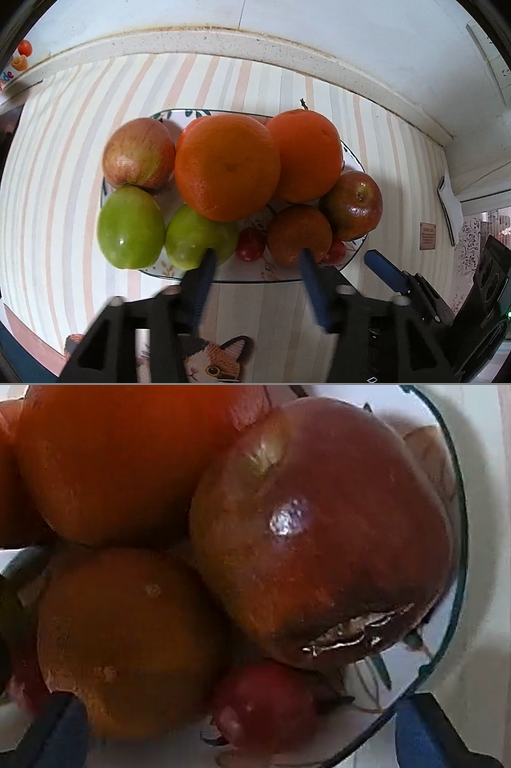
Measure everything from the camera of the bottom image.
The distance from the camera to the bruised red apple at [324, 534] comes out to 0.118 m.
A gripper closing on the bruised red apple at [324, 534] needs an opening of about 0.059 m.
